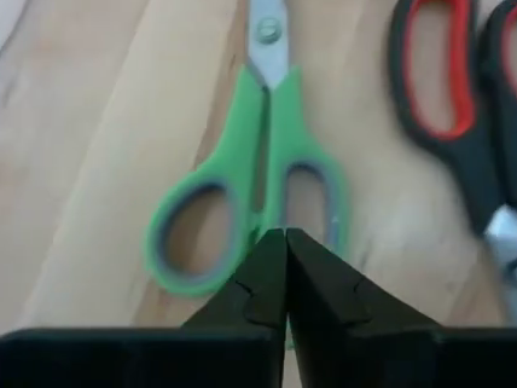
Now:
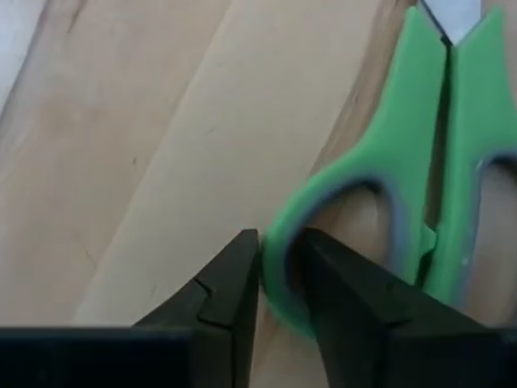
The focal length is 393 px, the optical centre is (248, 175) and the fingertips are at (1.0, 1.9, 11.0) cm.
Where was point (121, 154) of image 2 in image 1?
[45, 196]
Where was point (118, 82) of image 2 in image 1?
[38, 146]
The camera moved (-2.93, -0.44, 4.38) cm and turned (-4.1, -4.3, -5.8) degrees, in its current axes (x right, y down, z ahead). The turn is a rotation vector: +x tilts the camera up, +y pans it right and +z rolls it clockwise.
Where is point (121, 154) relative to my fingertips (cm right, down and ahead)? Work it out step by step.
Same point in image 1: (45, 196)
Lens distortion: small
Without the rotation = (45, 196) rotated by (4.1, 4.3, 5.8) degrees = (81, 149)
Parallax in x = 81 - 121 = -40 px
Pixels from centre = 81 - 248 = -167 px
Depth = (focal length × move right - pixels from centre × move ahead) / parallax = (393 × (-2.93) - (-167) × 4.38) / (-40) = (-1151.49 - (-731.46)) / (-40) = -420.03 / (-40) = 10.5 cm
Right of the camera = (x - centre x) × depth / focal length = (121 - 248) × 10.5 / 393 = -3.4 cm
Down from the camera = (y - centre y) × depth / focal length = (154 - 175) × 10.5 / 393 = -0.6 cm
From the fingertips = (right, down, depth) - fingertips = (-3.4, -0.6, 10.5) - (1.0, 1.9, 11.0) = (-4.4, -2.5, -0.5) cm
Between the fingers? no
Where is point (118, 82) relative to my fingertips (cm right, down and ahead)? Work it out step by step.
Same point in image 1: (38, 146)
Lens distortion: small
Without the rotation = (38, 146) rotated by (4.1, 4.3, 5.8) degrees = (78, 100)
Parallax in x = 78 - 118 = -40 px
Pixels from centre = 78 - 248 = -170 px
Depth = (focal length × move right - pixels from centre × move ahead) / parallax = (393 × (-2.93) - (-170) × 4.38) / (-40) = (-1151.49 - (-744.6)) / (-40) = -406.89 / (-40) = 10.2 cm
Right of the camera = (x - centre x) × depth / focal length = (118 - 248) × 10.2 / 393 = -3.4 cm
Down from the camera = (y - centre y) × depth / focal length = (82 - 175) × 10.2 / 393 = -2.4 cm
From the fingertips = (right, down, depth) - fingertips = (-3.4, -2.4, 10.2) - (1.0, 1.9, 11.0) = (-4.4, -4.3, -0.8) cm
Between the fingers? no
